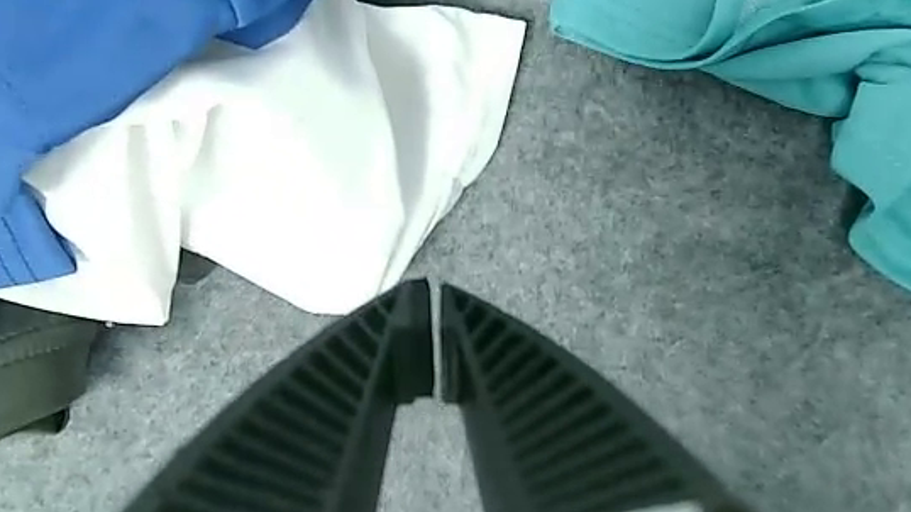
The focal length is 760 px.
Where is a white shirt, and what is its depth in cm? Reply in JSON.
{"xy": [312, 172], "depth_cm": 22.2}
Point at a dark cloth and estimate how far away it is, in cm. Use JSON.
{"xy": [5, 348], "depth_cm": 22.5}
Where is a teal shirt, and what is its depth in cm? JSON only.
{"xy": [886, 17], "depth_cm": 27.3}
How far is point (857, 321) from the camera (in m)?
0.281
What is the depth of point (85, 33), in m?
0.173
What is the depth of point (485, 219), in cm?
29.1
